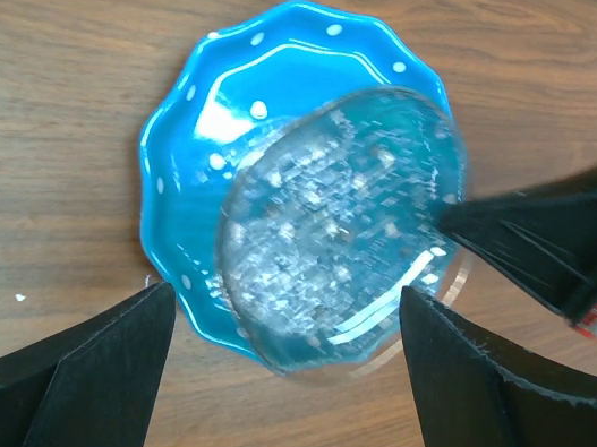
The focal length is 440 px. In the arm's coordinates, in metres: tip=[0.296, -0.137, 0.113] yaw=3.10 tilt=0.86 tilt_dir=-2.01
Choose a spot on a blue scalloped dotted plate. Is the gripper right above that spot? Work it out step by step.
Blue scalloped dotted plate: at (256, 75)
Spot straight below the gripper: (222, 260)
Gap right in the image ≈ 0.019 m
Gap up in the image ≈ 0.096 m
Image right, in the arm's axes = (cos(yaw), sin(yaw)) = (cos(3.10), sin(3.10)) = (-0.999, 0.042)
Image up, in the arm's axes = (-sin(yaw), cos(yaw)) = (-0.042, -0.999)
Move = gap right × image right + gap up × image up = 0.019 × (-0.999, 0.042) + 0.096 × (-0.042, -0.999) = (-0.023, -0.095) m
Goal = tip + move = (0.296, -0.137) + (-0.023, -0.095) = (0.273, -0.232) m
Length of the move = √((-0.023)² + (-0.095)²) = 0.098 m
Lined up (within 0.02 m)? 0.098 ≥ 0.02, so no
